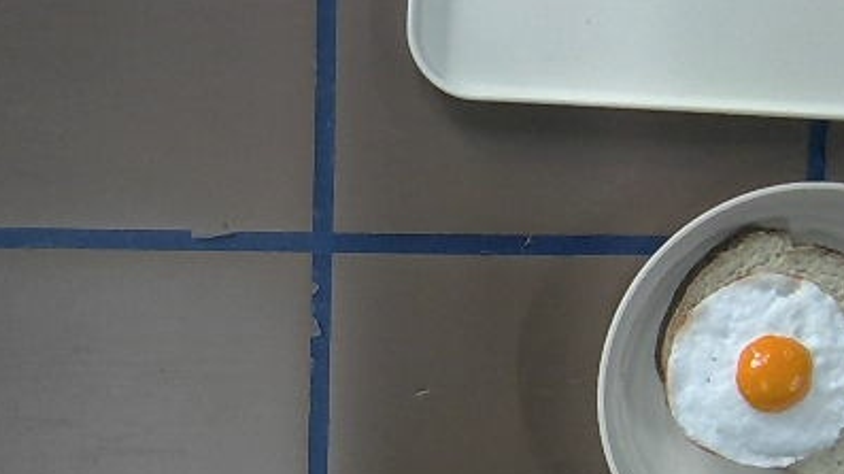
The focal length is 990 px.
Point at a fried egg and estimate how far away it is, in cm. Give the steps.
Position in the image: (764, 360)
Edges: (721, 288), (804, 455)
Apparent size = √((804 - 721)² + (455 - 288)²) = 186 px
True size ≈ 8.8 cm
Distance from the camera = focal length × true size / apparent size = 990 × 8.8 / 186 = 46.8 cm
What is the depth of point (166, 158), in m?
0.483
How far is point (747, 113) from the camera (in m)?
0.472
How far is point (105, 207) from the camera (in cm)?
48.4
